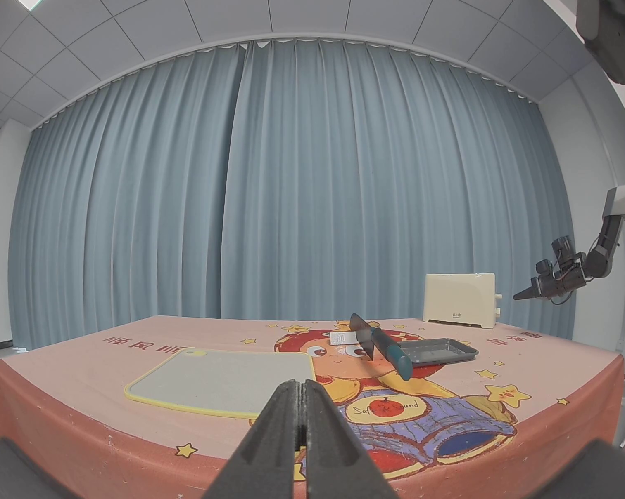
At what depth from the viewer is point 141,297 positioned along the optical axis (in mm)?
1119

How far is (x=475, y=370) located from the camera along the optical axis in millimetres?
271

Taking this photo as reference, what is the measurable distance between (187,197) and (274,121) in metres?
0.731

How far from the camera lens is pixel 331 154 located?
1275 mm

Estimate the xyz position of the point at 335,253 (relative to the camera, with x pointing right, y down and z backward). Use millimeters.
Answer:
(128, 19, -1207)

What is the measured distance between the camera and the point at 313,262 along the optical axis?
1.203m

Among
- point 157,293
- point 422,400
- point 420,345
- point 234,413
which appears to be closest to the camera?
point 234,413

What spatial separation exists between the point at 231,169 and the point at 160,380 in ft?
3.964

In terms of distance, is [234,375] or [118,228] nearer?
[234,375]

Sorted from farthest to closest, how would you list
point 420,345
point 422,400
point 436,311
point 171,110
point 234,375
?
point 171,110
point 436,311
point 420,345
point 234,375
point 422,400

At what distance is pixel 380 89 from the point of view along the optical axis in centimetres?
139.1

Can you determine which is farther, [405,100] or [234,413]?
[405,100]

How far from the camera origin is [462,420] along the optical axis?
159 mm

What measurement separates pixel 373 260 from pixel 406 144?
32.79 inches

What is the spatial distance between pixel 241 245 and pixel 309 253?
0.390m

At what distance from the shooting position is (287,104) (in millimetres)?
1318

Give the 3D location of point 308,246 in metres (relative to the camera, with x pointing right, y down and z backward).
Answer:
(-0.022, -0.016, -1.211)

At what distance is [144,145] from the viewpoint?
1.210 meters

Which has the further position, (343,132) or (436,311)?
(343,132)

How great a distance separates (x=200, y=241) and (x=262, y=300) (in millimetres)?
502

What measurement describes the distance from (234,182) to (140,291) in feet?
3.035

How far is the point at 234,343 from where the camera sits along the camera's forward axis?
42.5cm

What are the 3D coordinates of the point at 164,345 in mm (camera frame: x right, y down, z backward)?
(-318, 202, -371)
